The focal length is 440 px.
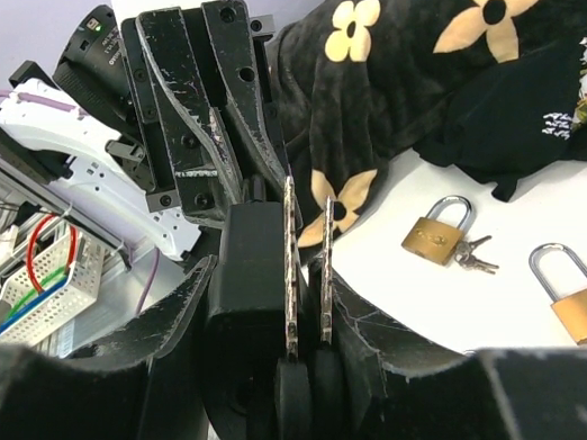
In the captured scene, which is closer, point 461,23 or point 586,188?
point 586,188

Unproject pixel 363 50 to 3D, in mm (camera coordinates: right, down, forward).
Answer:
(98, -238, 617)

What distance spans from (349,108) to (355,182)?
111 mm

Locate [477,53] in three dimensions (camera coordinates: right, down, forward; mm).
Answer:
(254, -230, 615)

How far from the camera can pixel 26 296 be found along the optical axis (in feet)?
3.452

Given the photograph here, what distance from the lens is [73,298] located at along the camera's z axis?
90.9 centimetres

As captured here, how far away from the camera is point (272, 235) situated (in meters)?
0.123

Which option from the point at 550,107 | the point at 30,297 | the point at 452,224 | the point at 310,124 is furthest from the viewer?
the point at 30,297

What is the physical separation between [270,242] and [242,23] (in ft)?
0.416

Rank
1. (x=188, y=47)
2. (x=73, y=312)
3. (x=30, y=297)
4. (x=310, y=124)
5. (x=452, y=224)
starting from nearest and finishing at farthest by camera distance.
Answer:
(x=188, y=47) < (x=452, y=224) < (x=310, y=124) < (x=73, y=312) < (x=30, y=297)

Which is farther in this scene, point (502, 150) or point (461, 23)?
point (461, 23)

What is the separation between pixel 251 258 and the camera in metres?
0.113

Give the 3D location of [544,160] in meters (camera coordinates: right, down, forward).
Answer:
(0.303, -0.072, 0.542)

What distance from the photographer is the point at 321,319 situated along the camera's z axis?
0.092 meters

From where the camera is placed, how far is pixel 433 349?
0.076 meters

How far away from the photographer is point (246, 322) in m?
0.090

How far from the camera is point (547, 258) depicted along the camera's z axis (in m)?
0.507

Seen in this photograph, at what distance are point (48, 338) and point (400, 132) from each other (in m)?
0.875

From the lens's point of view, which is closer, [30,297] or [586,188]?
[586,188]

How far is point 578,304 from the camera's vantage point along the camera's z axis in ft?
1.480

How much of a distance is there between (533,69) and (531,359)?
60.4cm

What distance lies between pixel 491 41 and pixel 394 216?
27.3 cm

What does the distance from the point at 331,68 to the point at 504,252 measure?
1.113 ft
